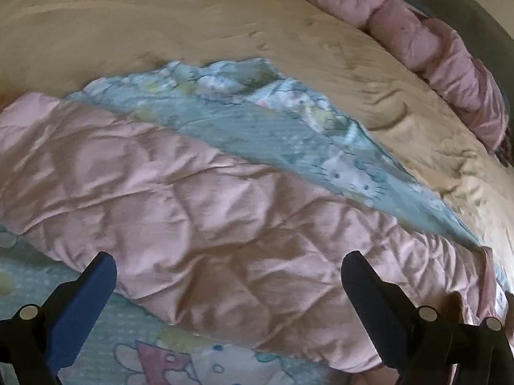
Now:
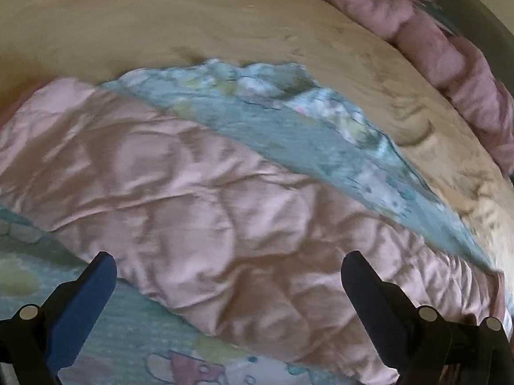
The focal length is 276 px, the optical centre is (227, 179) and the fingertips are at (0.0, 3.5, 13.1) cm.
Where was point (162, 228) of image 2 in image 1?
[118, 223]
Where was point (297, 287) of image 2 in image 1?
[254, 274]
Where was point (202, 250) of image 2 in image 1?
[157, 242]
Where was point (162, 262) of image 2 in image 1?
[119, 256]
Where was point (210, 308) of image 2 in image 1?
[168, 297]
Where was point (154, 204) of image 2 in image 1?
[111, 202]
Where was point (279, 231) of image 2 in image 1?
[236, 221]
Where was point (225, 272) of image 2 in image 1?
[182, 262]
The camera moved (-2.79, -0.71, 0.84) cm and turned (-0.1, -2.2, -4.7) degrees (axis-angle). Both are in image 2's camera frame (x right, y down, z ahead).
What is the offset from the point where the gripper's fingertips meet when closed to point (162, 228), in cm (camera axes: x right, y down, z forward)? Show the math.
Match in image 1: (118, 223)
Lens distortion: too large to triangulate
Depth: about 16.9 cm
Right of the camera = (x - centre x) * depth / focal length = (162 - 227) * 16.9 / 276 = -4.0 cm
Down from the camera = (y - centre y) * depth / focal length = (228 - 179) * 16.9 / 276 = 3.0 cm
Offset = (right, down, depth) - fingertips = (-4.0, 3.0, 16.9) - (0.0, 3.5, 13.1) = (-4.0, -0.5, 3.8) cm
Between the fingers? no
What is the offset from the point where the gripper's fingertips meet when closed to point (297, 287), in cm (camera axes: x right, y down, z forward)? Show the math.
Match in image 1: (254, 274)
Lens distortion: too large to triangulate
Depth: about 17.7 cm
Right of the camera: about 4.8 cm
Down from the camera: about 7.5 cm
Offset = (right, down, depth) - fingertips = (4.8, 7.5, 17.7) - (0.0, 3.5, 13.1) = (4.8, 4.0, 4.6) cm
Between the fingers? no
